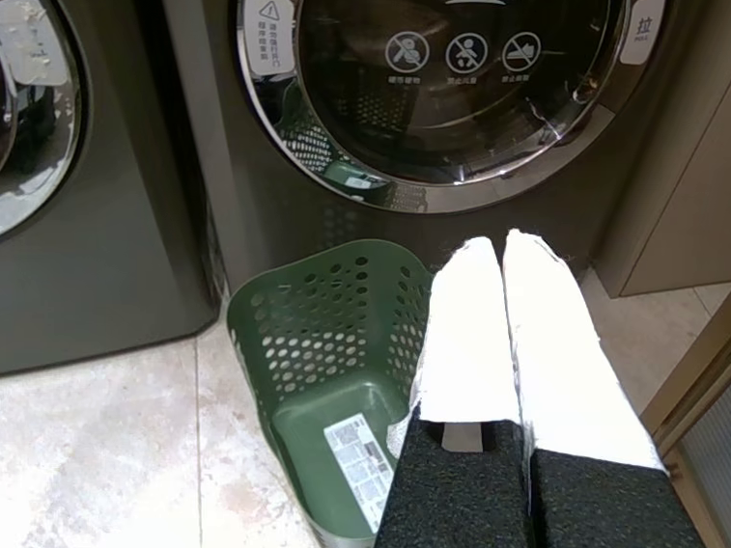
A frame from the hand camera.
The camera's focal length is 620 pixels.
Prompt: How far back from the surface at (684, 126) is the surface at (308, 432) along the optical axis? A rough figure will do.
Response: about 5 inches

